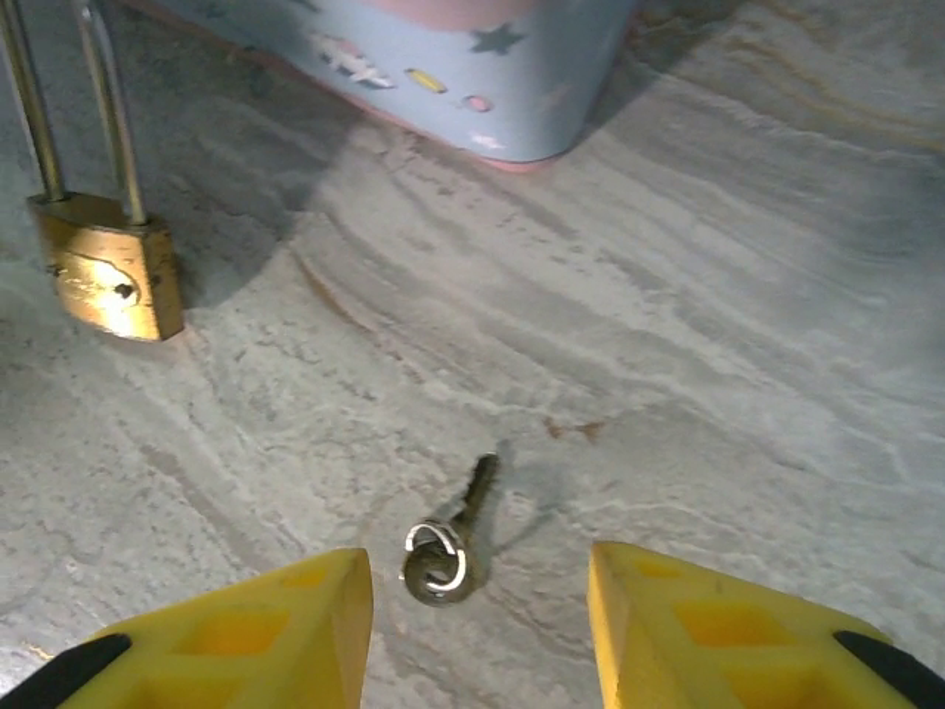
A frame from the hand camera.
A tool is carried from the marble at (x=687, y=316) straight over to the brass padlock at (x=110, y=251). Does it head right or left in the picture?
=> left
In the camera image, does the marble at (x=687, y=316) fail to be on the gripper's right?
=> no
